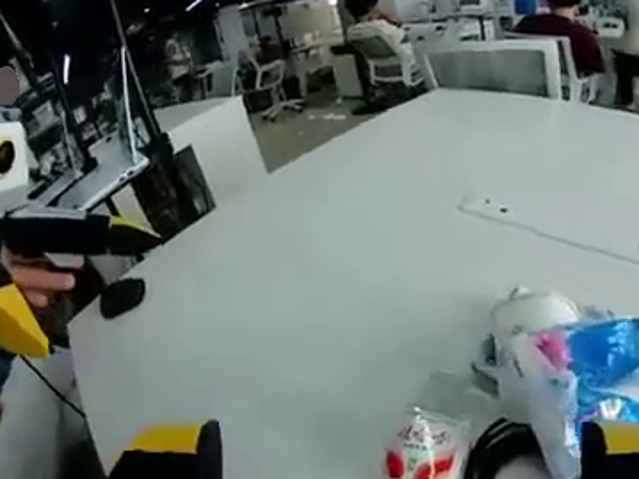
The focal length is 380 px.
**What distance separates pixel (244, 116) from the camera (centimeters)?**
220.5 centimeters

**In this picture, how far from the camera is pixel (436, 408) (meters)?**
0.289 meters

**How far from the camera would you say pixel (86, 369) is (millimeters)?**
473 millimeters

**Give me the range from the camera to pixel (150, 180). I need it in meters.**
1.872 meters

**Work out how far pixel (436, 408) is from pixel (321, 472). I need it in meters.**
0.115 meters

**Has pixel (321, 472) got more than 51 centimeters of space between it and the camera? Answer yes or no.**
no

